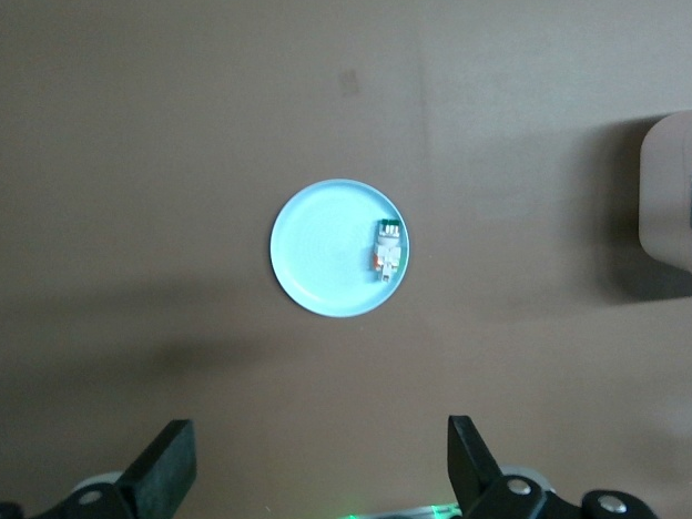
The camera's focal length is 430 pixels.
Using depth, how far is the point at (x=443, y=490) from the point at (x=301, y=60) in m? I'd say 0.659 m.
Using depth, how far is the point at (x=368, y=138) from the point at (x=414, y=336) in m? I'd say 0.283 m.
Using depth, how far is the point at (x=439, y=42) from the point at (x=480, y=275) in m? I'd say 0.311 m.
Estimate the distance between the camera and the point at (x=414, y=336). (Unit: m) About 0.615 m.
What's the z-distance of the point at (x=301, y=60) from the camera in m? I'd estimate 0.544 m.
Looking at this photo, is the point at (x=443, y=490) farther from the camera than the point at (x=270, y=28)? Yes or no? Yes
